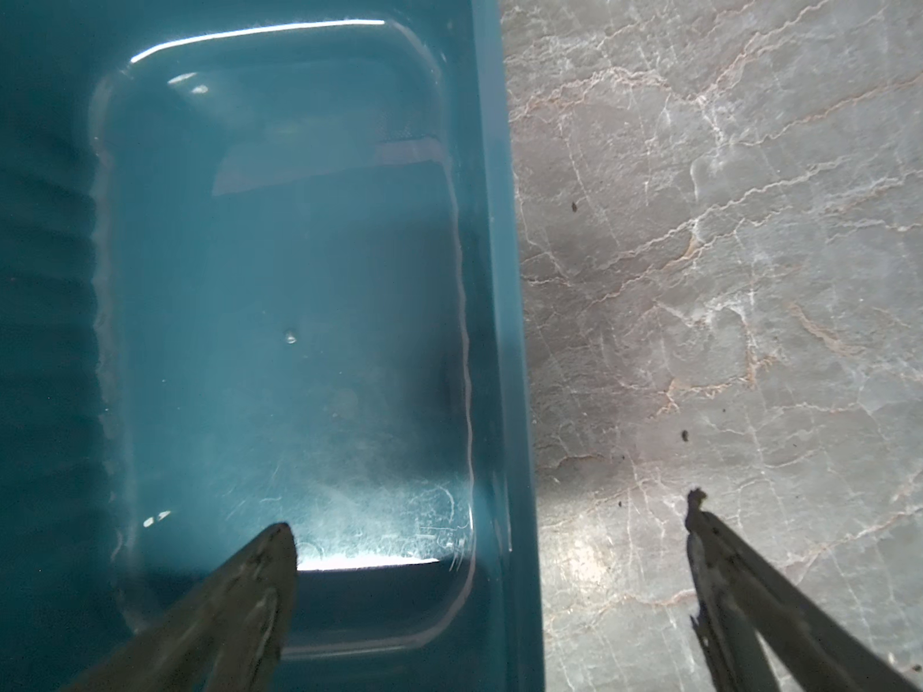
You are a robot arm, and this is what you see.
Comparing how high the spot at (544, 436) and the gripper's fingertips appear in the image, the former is higher.
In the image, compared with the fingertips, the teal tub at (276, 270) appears higher.
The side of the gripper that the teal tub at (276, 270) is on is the left.
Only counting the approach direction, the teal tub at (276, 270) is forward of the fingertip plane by 8.0 cm.
